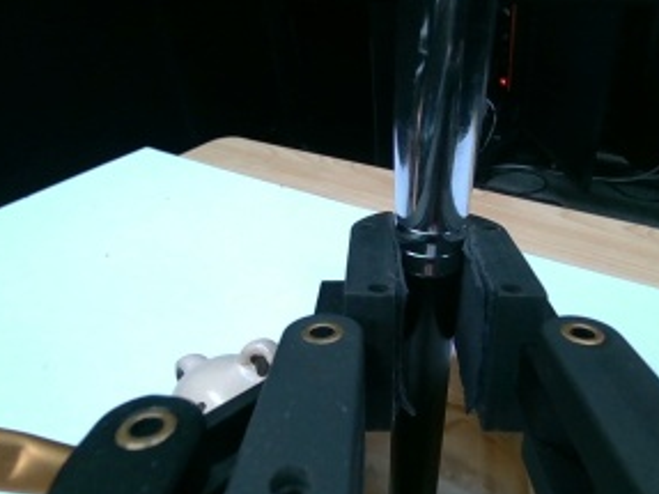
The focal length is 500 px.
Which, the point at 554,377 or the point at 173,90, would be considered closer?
the point at 554,377

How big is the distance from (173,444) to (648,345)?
0.758ft

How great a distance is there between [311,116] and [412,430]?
144.4 centimetres

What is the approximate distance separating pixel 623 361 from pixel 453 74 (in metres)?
0.05

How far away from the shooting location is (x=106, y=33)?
111.7 cm

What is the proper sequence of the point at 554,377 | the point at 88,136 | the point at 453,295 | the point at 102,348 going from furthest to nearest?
the point at 88,136 > the point at 102,348 > the point at 453,295 > the point at 554,377

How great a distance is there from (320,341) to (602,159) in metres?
1.97

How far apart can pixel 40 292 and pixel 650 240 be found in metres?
0.40

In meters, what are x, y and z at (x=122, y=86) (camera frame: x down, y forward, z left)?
(-0.364, 1.169, 0.462)

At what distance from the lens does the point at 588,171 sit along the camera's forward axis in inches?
58.03

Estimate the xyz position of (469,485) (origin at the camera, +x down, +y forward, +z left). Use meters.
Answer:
(0.081, 0.167, -0.048)

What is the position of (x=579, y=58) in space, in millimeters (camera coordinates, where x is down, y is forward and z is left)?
(-562, 1405, -746)

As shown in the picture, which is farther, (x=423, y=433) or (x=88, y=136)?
(x=88, y=136)

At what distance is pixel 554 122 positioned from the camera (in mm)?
1586

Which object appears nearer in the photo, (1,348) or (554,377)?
(554,377)

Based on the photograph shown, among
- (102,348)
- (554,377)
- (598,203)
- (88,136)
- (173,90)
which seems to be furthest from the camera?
(598,203)

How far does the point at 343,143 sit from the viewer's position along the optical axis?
147.9 cm

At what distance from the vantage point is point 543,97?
1.62m

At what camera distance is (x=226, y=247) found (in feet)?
1.15

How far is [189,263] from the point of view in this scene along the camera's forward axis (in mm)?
339

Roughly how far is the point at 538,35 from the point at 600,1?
87.3cm

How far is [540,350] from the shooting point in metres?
0.07

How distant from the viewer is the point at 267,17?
1.30 meters
